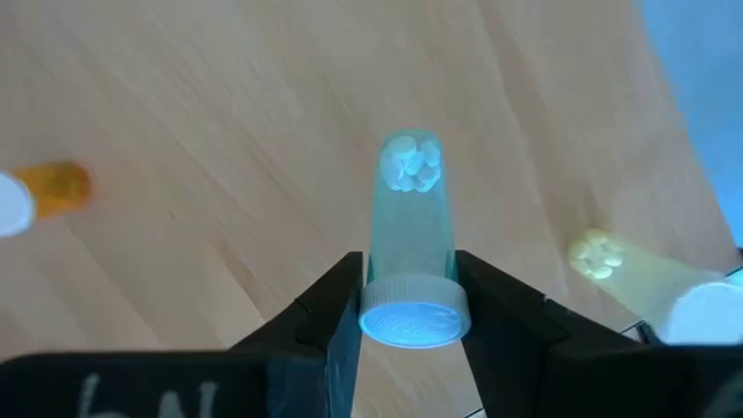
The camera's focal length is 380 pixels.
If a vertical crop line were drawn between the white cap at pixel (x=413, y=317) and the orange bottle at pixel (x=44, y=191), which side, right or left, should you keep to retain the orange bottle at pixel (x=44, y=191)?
Left.
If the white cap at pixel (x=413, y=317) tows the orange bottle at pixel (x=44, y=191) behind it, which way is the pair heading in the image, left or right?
Right.
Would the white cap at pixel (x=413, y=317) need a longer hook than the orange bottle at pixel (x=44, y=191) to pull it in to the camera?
No.
